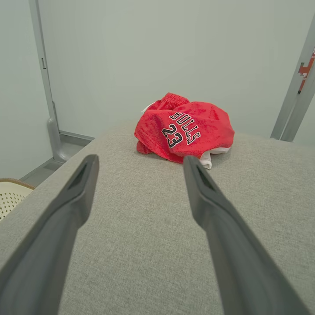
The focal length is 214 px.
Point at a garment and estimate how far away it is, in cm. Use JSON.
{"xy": [185, 129], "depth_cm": 36.7}
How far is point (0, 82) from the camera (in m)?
0.627
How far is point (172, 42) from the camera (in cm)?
75.4
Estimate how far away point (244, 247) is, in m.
0.061
